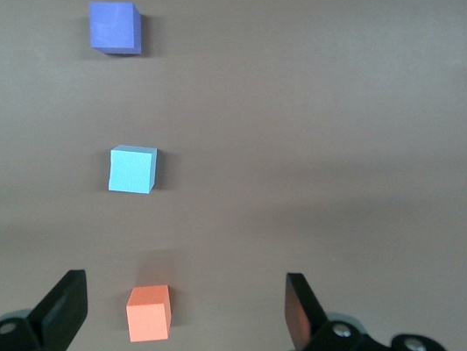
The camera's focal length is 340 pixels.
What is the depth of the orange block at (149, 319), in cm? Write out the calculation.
True size ~ 8.1 cm
Edge pixels: (146, 287), (151, 339)
Size in pixels = sqrt((151 - 146)**2 + (339 - 287)**2) = 52 px
Distance from the camera = focal length * true size / size in pixels = 340 * 8.1 / 52 = 53.0 cm
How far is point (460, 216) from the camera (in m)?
0.59
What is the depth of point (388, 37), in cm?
53.8
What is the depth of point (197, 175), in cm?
56.4
